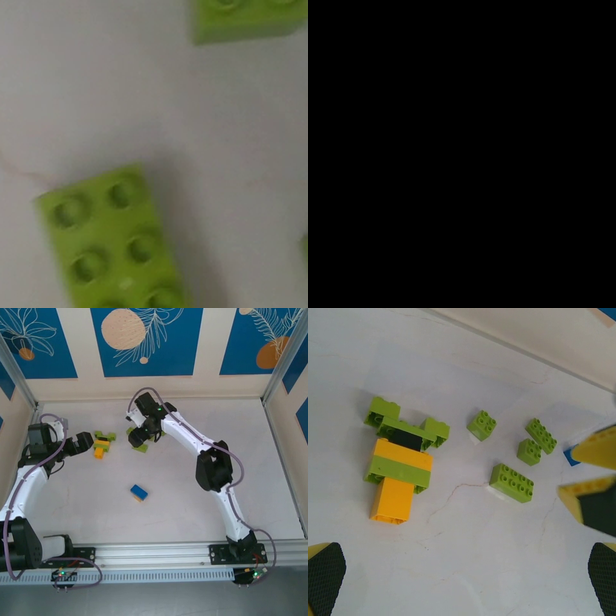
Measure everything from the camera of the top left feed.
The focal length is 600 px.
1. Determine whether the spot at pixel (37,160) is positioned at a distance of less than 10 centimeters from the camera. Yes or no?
No.
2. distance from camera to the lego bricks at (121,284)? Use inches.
6.5 inches.
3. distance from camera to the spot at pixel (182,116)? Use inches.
7.4 inches.
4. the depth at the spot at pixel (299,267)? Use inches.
7.3 inches.
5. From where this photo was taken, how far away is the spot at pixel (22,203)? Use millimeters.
183 millimeters.
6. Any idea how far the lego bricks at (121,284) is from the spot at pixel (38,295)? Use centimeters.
3.3 centimeters.
